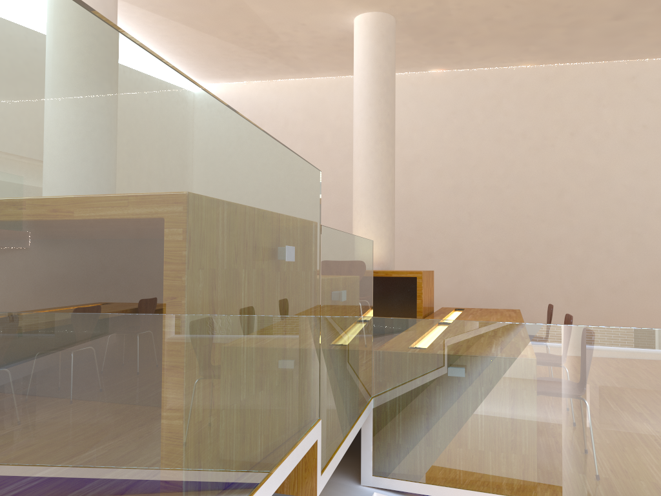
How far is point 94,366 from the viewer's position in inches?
26.2

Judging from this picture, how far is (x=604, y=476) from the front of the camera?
241cm

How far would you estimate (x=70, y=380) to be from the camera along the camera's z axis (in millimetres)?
623

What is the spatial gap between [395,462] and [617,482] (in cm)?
96

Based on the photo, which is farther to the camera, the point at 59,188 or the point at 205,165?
the point at 205,165

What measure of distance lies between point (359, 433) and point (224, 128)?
3.04 metres

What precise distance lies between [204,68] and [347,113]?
6.46 ft

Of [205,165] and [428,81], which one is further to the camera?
[428,81]

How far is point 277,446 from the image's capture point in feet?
4.43

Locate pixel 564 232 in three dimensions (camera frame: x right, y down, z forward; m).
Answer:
(2.75, -0.18, 6.72)

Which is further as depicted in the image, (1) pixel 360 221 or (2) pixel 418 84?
(2) pixel 418 84

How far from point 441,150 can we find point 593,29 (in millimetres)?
2106

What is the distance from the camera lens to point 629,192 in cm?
654

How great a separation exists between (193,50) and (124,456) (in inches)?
268

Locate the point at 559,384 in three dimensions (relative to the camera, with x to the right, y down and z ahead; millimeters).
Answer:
(998, 594, 2489)

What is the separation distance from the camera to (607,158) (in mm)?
6615

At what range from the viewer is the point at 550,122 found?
6.81 metres

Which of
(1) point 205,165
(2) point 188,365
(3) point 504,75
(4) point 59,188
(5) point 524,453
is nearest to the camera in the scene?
(4) point 59,188

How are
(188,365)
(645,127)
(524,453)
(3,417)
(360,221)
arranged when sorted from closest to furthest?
(3,417)
(188,365)
(524,453)
(360,221)
(645,127)

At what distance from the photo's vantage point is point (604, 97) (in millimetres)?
6645

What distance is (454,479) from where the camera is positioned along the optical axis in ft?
8.66

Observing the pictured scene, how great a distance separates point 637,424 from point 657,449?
0.12 meters

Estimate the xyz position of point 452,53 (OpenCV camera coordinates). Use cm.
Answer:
(142, -226, 666)
